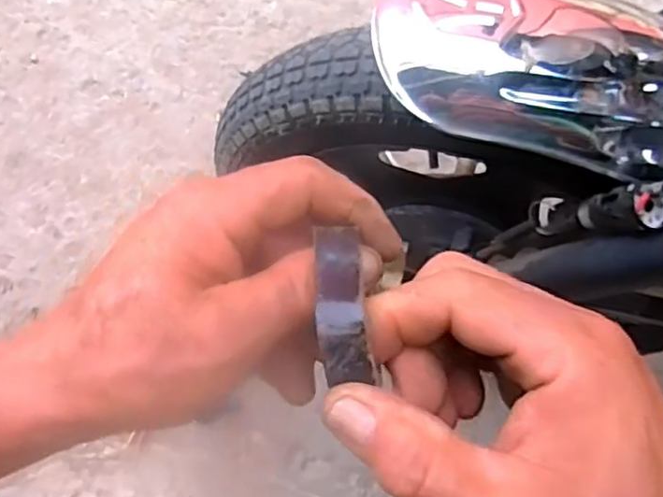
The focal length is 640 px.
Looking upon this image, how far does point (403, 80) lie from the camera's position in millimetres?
363

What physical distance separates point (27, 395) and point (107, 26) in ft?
2.559

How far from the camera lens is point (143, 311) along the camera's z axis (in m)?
0.204

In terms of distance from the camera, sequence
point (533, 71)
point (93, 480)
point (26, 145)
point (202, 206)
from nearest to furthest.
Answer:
point (202, 206), point (533, 71), point (93, 480), point (26, 145)

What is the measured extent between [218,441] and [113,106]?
0.448 metres

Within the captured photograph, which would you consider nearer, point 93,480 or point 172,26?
point 93,480

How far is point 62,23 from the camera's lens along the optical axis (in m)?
0.852

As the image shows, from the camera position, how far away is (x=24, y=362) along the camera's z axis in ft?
0.691

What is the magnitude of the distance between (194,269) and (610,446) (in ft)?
0.424

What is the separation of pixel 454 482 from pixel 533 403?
0.108 ft

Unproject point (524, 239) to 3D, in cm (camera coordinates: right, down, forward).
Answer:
(13.2, -0.8, 47.0)

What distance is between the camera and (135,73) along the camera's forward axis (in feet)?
2.774

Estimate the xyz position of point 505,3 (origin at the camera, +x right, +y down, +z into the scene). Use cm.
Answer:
(9.7, -13.9, 36.4)

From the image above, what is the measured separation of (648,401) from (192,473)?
1.948 feet

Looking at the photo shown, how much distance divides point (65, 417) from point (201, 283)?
61 millimetres

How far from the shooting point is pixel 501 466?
0.629 ft

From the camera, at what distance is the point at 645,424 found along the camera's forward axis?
0.637 feet

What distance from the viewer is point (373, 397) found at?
200 mm

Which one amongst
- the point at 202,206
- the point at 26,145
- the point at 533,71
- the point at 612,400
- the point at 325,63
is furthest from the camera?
the point at 26,145

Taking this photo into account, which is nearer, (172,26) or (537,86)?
(537,86)

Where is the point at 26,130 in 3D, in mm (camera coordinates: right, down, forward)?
(-406, -156, 803)

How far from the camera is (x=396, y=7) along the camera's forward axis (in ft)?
1.218

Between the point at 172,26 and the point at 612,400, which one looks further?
the point at 172,26
